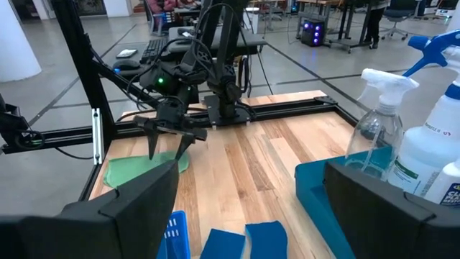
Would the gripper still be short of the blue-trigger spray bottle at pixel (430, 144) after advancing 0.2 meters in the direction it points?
Yes.
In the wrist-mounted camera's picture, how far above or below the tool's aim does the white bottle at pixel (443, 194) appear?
Down: 0.153 meters.
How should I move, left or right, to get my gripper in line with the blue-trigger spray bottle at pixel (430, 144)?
Right.
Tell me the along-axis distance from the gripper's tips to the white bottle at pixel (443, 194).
0.191 meters.
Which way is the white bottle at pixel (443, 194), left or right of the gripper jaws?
Right.
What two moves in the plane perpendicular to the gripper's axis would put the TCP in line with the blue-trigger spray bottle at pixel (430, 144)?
Right: 0.304 meters, down: 0.095 meters.
